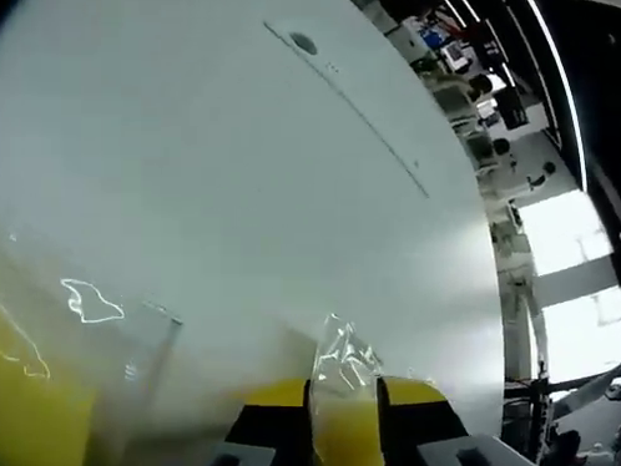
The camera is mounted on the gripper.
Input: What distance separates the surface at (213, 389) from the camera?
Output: 3.6 inches
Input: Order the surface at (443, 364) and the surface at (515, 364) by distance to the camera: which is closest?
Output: The surface at (443, 364)
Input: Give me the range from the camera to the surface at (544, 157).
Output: 158.7 inches
